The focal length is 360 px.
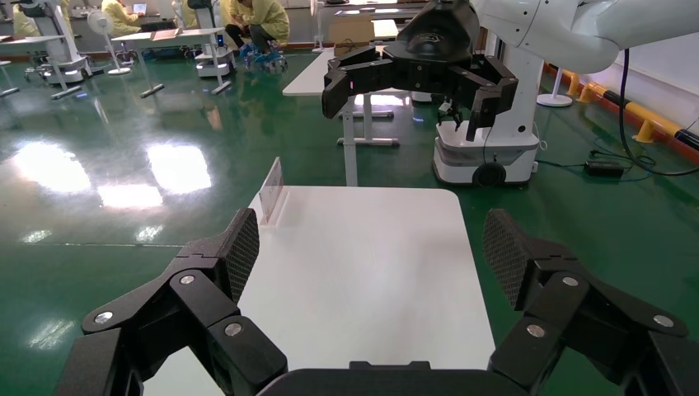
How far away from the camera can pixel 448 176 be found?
1.778 meters

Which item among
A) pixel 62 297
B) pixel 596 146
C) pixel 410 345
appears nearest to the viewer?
pixel 410 345

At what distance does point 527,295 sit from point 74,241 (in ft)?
6.641

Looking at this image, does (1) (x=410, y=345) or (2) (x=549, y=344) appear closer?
(2) (x=549, y=344)

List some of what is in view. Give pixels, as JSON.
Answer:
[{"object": "clear sign stand", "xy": [269, 189]}]

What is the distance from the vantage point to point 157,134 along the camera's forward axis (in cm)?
258.3

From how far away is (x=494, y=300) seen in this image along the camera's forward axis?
1.128 m

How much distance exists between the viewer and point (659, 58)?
2023mm

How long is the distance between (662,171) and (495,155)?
3.149 ft

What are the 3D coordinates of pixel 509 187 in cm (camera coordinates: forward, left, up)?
(172.7, -77.0, 7.1)

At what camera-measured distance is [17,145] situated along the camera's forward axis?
241.8 cm

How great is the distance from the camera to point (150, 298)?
101 millimetres

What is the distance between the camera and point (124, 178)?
2089 mm

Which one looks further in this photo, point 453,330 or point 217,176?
point 217,176

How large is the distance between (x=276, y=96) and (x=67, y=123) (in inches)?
64.52

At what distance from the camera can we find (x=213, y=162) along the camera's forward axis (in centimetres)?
226.2

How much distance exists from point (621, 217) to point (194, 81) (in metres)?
3.704

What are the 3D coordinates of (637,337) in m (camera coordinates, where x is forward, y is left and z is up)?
(0.092, -0.074, -0.035)
